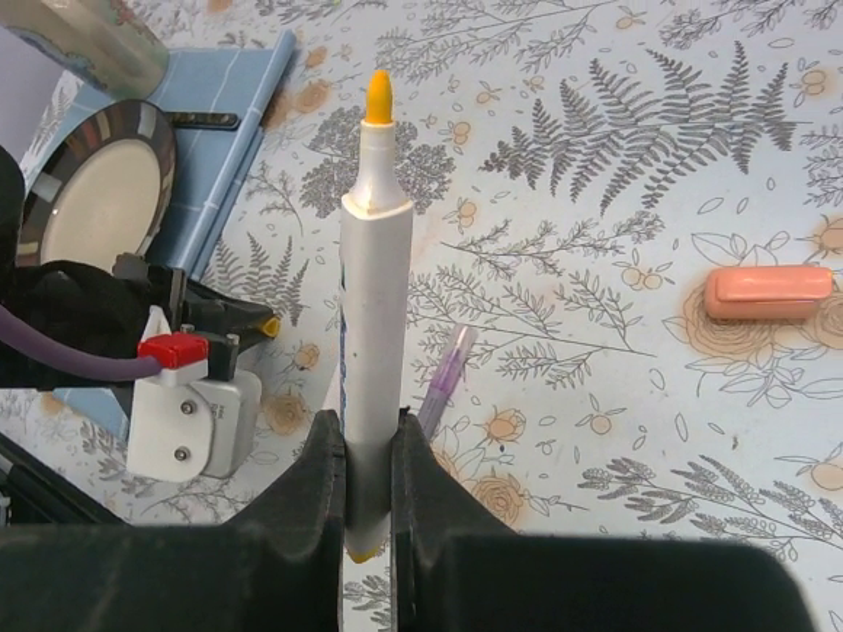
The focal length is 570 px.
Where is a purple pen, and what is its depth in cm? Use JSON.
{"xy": [454, 359], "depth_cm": 31.1}
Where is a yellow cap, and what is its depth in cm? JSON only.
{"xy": [380, 98], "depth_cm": 8.7}
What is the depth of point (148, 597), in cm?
3.3
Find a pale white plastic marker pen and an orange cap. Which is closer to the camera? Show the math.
Pale white plastic marker pen: pixel (375, 228), depth ≈ 9.3 cm
Orange cap: pixel (741, 291), depth ≈ 24.5 cm
Depths: 9.3 < 24.5
Closer: pale white plastic marker pen
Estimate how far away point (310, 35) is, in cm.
46.4
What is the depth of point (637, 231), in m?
0.291
